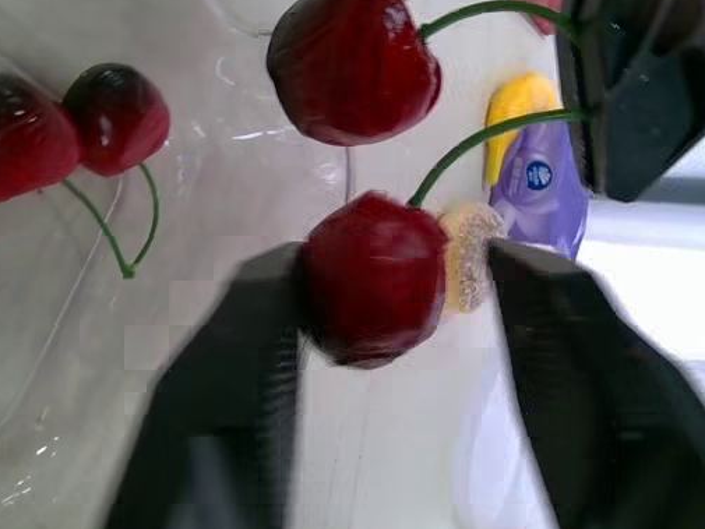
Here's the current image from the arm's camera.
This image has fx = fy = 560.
How wide is the freed cherry near 373,258, for grasping purposes? 23 millimetres
